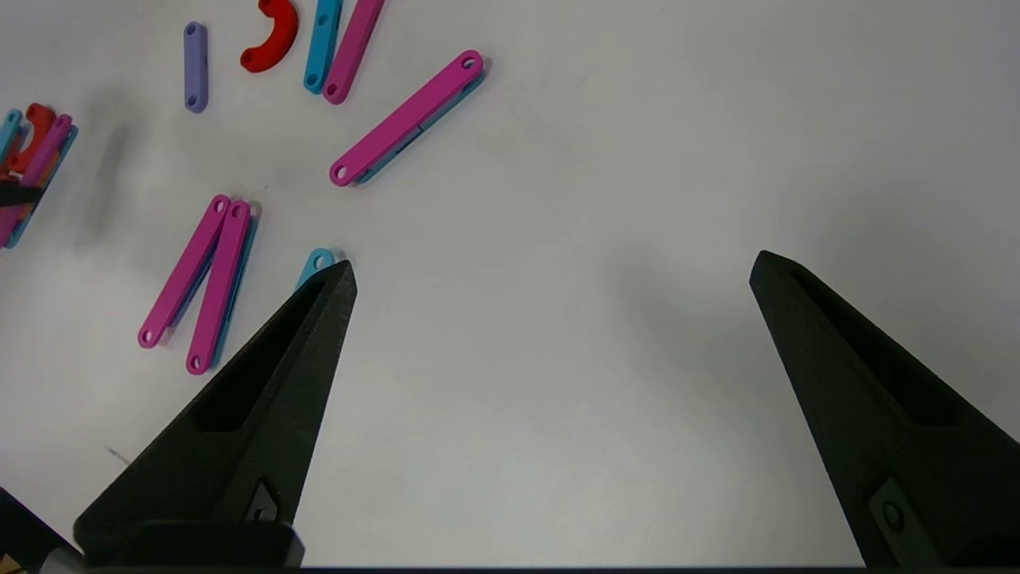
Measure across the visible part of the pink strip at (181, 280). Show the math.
Actual span ≈ 12.9 cm
Endpoints: (145, 347), (228, 197)
Apparent span = √((228 − 145)² + (347 − 197)²) = 171 px
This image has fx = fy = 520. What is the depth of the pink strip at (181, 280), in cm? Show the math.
Depth = focal length × actual span / apparent span = 520 × 12.9 / 171 = 39.2 cm
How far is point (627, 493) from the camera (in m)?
0.27
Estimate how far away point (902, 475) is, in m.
0.08
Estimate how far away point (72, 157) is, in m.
0.48
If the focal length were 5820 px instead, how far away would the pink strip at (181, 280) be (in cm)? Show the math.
Depth = focal length × actual span / apparent span = 5820 × 12.9 / 171 = 439.1 cm
